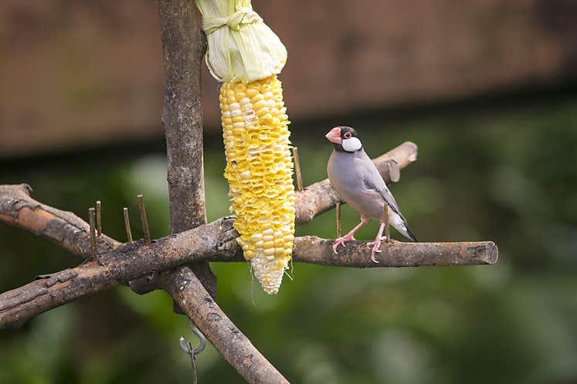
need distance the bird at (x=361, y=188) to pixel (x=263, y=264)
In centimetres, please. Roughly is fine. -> 11
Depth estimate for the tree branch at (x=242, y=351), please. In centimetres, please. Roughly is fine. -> 97
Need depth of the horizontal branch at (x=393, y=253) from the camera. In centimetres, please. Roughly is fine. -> 103
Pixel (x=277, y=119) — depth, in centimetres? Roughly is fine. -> 103
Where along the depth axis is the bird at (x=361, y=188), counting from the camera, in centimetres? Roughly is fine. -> 104
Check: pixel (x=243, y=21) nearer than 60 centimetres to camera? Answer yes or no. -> No
